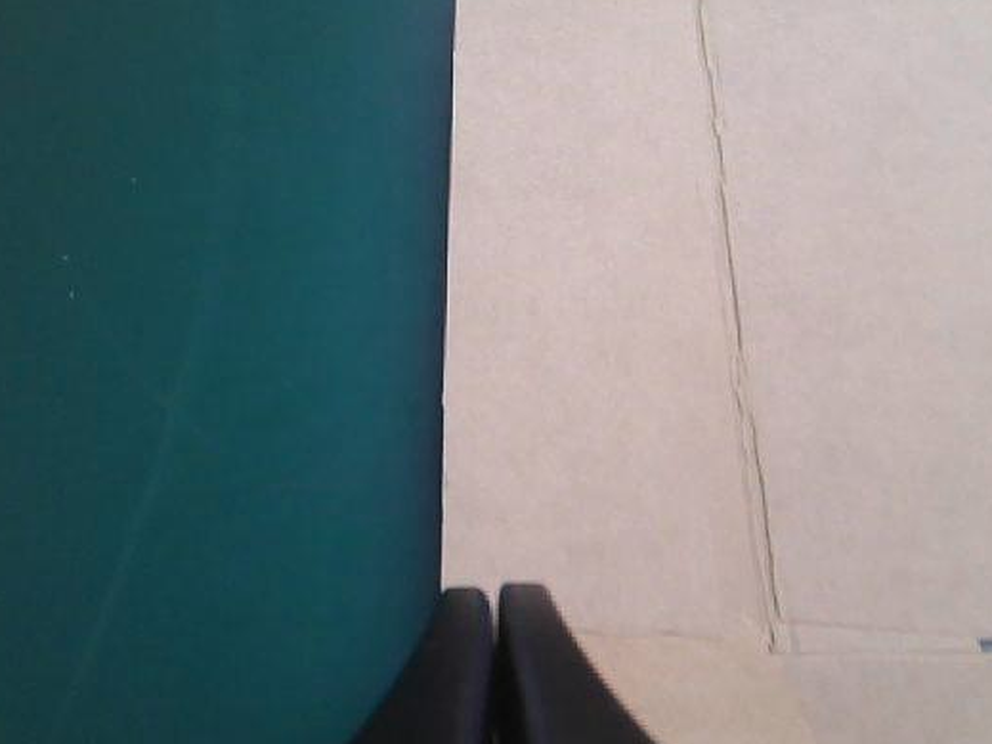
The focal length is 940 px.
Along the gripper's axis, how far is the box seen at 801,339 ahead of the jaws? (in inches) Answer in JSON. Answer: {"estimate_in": 7.8}
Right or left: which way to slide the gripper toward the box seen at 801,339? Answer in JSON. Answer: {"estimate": "right"}
